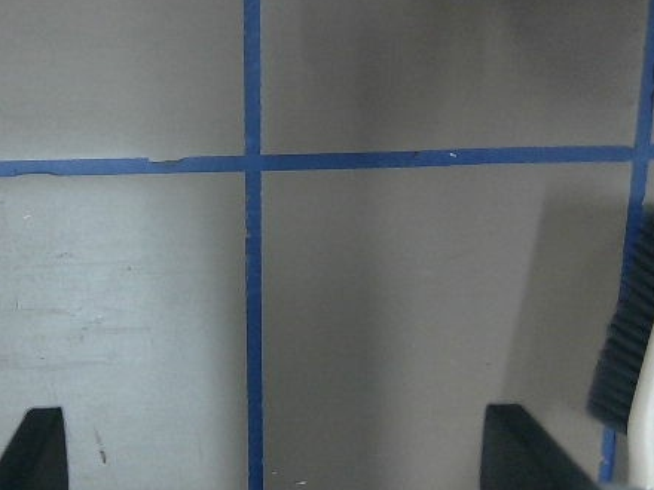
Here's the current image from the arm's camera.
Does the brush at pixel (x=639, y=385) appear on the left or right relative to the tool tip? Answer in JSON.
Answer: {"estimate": "right"}
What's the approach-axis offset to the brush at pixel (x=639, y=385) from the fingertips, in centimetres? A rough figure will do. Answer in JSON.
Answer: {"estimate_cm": 24}
